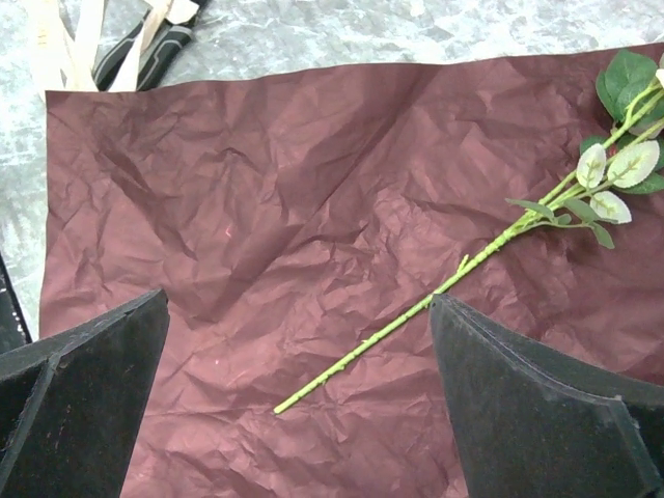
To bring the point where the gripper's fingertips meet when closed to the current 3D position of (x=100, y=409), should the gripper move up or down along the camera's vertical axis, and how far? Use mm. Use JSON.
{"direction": "down", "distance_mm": 19}

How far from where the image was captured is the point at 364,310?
0.35 meters

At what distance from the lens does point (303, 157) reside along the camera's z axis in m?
0.36

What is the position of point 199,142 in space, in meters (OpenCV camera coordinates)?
(-0.110, -0.088, 0.368)

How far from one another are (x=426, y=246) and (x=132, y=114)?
27.0 cm

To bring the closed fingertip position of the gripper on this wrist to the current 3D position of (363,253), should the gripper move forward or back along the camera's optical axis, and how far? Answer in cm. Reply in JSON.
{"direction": "forward", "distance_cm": 21.0}

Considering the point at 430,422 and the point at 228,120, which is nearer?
the point at 430,422

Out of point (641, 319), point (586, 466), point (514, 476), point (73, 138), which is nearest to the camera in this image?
point (586, 466)

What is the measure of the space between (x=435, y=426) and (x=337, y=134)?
23.5 centimetres

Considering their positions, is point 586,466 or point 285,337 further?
point 285,337

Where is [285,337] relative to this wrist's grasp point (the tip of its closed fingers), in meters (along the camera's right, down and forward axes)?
(-0.025, 0.052, 0.205)

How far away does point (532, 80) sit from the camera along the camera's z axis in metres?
0.37

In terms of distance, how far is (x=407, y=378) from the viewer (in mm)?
338

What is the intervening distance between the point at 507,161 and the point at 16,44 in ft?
1.58

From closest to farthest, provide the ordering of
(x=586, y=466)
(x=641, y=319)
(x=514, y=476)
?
(x=586, y=466) → (x=514, y=476) → (x=641, y=319)

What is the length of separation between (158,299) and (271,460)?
24.4 centimetres

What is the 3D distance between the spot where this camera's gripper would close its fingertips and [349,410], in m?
0.22

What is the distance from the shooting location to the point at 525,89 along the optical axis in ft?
1.21

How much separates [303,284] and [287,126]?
129 mm

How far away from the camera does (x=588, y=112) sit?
0.36 metres

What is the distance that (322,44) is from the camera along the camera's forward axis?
0.40 meters

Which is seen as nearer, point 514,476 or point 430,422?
point 514,476

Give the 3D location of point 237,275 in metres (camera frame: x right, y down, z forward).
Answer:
(-0.077, 0.021, 0.362)

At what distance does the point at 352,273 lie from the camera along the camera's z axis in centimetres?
35.7

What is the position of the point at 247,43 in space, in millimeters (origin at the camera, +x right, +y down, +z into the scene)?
(-78, -188, 406)

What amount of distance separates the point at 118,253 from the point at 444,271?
0.27 meters

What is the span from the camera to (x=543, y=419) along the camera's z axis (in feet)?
0.26
